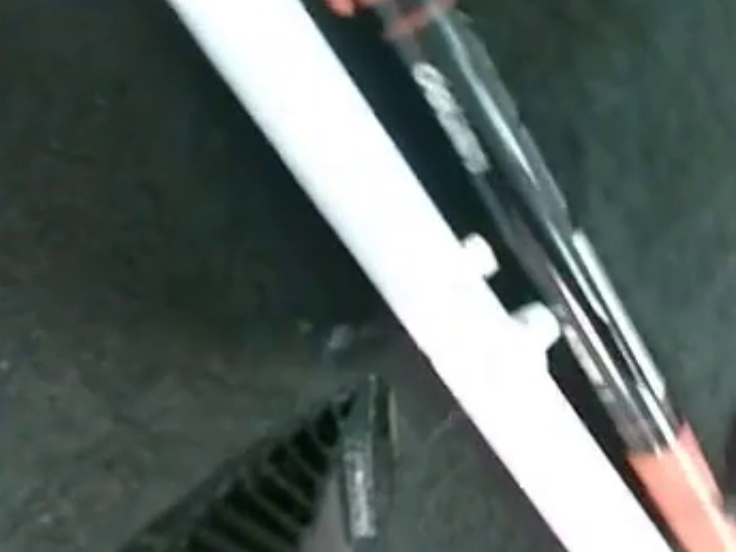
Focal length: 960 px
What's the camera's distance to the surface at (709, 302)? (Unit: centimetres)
About 15.4 cm from the camera.
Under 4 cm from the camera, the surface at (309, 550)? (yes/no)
No.
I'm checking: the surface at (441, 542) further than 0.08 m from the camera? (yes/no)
Yes.
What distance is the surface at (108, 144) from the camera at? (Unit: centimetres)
Close to 12.9 cm.
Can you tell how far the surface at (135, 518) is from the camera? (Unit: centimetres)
Somewhere near 14.1 cm.
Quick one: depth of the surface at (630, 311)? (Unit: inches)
It's about 6.0 in away.
